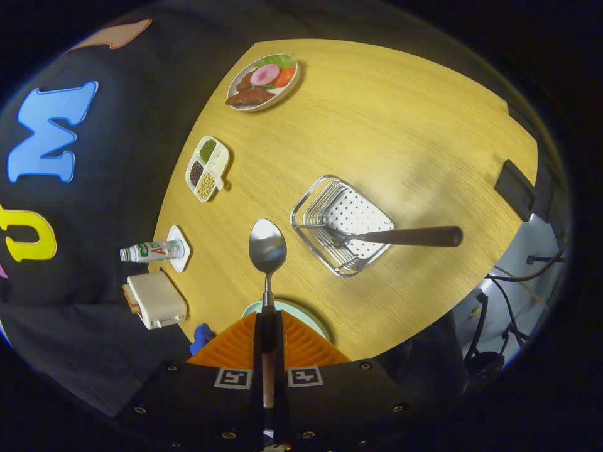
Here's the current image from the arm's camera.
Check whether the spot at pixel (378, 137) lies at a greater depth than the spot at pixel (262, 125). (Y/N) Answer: N.
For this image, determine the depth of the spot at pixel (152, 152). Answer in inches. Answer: 19.4
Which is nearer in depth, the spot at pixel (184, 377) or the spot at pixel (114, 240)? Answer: spot at pixel (184, 377)
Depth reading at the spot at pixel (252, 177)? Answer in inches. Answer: 15.7
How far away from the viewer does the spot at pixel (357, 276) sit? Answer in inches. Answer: 11.4
